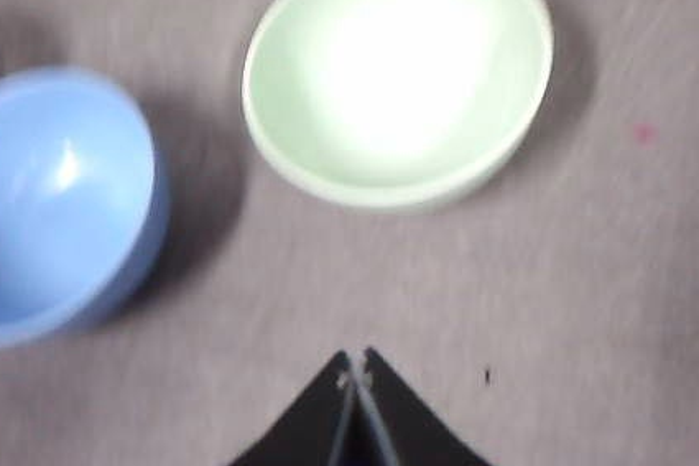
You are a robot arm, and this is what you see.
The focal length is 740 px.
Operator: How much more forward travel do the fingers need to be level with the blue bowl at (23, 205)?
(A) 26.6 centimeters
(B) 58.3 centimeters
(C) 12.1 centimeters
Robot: (A)
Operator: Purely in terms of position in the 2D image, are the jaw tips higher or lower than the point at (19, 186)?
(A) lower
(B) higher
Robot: (A)
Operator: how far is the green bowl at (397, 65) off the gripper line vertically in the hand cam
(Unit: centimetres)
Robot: up: 1.2 centimeters
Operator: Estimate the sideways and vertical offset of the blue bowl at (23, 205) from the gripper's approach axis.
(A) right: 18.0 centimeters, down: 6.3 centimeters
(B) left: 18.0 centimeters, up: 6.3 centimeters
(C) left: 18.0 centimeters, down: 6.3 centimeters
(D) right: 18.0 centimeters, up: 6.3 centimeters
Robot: (C)
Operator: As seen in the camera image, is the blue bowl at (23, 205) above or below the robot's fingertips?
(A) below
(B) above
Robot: (B)
